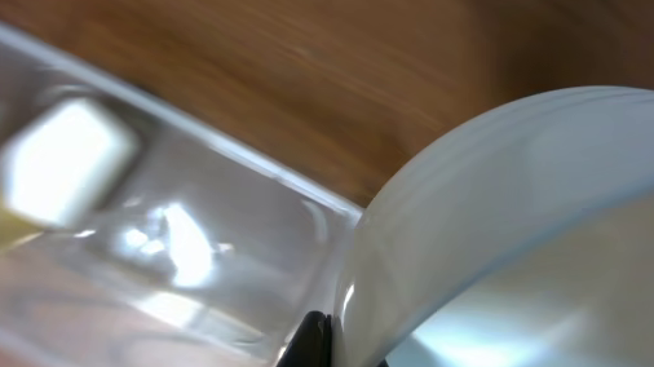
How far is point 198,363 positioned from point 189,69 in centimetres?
26.4

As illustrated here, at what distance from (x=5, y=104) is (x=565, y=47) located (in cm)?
49.6

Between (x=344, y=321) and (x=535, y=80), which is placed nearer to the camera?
(x=344, y=321)

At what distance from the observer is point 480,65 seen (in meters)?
0.370

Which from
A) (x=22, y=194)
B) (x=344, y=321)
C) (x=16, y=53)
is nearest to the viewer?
(x=344, y=321)

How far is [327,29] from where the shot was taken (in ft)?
1.207

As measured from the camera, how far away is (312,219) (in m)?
0.374

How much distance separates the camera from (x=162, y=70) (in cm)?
36.8

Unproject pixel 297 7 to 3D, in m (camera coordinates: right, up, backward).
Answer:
(-0.025, 0.153, -0.367)

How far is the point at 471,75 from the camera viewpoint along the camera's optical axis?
0.370 metres

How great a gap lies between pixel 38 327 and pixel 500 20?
0.496 m

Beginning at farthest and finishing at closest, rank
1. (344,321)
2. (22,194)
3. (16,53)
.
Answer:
(16,53), (22,194), (344,321)

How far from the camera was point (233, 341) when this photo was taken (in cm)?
37.7

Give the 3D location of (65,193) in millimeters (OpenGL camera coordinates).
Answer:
(-185, -7, -296)

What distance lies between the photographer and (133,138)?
14.55 inches

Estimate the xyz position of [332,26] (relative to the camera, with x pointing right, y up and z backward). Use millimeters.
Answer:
(5, 137, -368)

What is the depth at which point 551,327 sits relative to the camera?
0.145 metres

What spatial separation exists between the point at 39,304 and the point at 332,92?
325mm

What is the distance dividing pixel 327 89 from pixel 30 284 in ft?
1.045

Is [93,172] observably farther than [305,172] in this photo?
No

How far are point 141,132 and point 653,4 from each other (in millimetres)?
466

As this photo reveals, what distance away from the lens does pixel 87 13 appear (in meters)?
0.365

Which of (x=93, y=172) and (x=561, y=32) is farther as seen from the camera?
(x=561, y=32)
